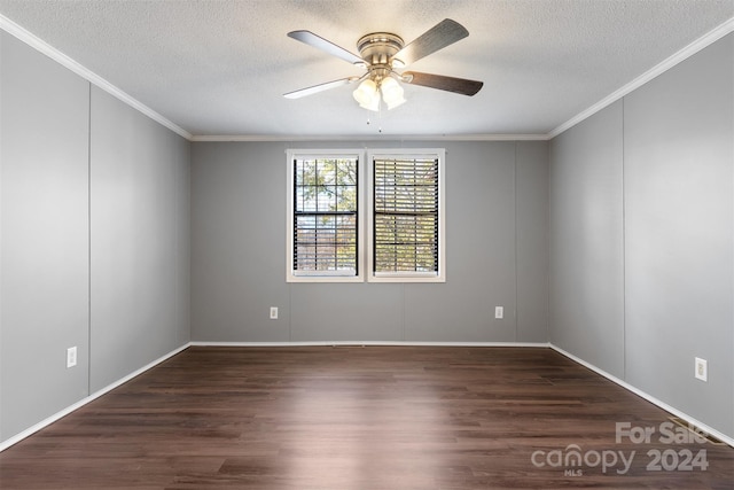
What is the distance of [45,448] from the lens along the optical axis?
87.0 inches

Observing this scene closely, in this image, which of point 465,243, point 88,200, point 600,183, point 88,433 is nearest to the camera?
point 88,433

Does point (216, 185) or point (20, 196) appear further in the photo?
point (216, 185)

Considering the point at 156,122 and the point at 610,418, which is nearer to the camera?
the point at 610,418

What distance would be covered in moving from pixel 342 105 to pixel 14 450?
3.19 metres

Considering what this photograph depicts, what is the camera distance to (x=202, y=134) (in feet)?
14.8

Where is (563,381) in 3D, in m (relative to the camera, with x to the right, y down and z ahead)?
(1.63, 1.13, 3.32)

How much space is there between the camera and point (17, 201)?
2.28m

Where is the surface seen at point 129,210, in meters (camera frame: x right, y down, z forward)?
(-2.03, -0.29, 3.42)

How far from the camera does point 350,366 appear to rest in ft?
12.2

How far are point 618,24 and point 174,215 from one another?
13.4ft

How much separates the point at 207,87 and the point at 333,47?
1.55 m

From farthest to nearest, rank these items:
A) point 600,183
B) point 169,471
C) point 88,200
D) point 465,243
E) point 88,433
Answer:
point 465,243
point 600,183
point 88,200
point 88,433
point 169,471

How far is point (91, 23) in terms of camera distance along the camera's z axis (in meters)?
2.26

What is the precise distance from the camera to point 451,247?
14.9 ft

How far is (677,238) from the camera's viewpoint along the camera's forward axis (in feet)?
8.68

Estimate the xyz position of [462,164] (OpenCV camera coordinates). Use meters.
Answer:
(1.09, -0.91, 4.57)

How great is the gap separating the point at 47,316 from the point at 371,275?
290cm

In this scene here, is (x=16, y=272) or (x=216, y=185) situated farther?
(x=216, y=185)

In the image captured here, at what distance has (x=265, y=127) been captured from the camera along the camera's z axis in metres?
4.20

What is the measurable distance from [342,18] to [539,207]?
324cm

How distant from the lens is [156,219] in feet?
12.8

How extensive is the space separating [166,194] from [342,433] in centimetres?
302
